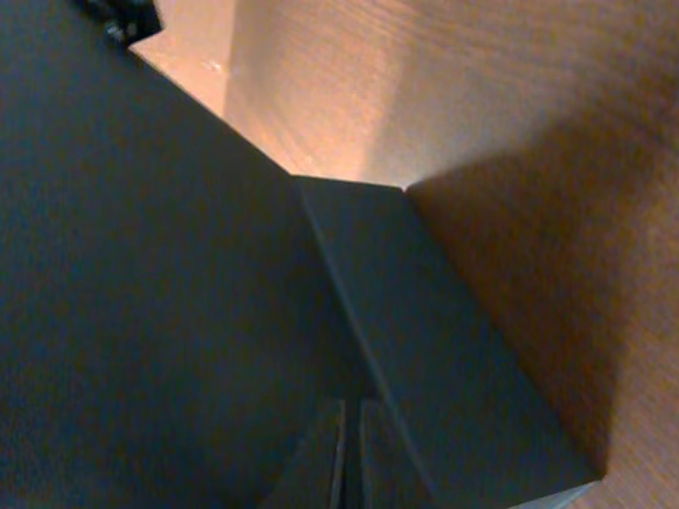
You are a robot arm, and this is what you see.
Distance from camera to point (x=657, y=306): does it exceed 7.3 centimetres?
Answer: Yes
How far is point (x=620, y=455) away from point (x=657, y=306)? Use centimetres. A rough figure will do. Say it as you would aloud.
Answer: Six centimetres
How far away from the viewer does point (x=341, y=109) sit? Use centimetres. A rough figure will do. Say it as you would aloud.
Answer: Forty-one centimetres
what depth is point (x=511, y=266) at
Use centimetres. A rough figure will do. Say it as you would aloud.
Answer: Twenty-two centimetres
